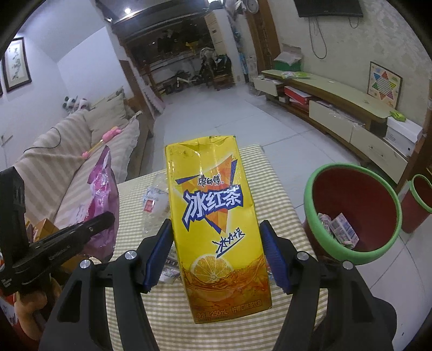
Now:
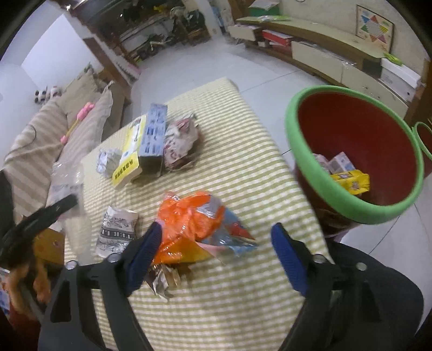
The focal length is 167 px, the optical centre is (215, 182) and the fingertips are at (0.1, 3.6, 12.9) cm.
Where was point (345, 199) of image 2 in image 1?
[337, 250]
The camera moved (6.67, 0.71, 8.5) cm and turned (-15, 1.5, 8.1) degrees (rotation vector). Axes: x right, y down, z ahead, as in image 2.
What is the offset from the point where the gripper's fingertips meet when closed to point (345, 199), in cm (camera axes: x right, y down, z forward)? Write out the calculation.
Match in image 1: (337, 250)
Lens distortion: too large to triangulate
Depth: about 13.2 cm
Right of the camera: about 13.4 cm
Down from the camera: about 1.8 cm
From the fingertips = (right, down, depth) - fingertips = (13.4, 1.8, 13.2) - (0.1, 3.6, 12.9) = (13.3, -1.8, 0.3) cm
Is that point where the fingertips would close? no
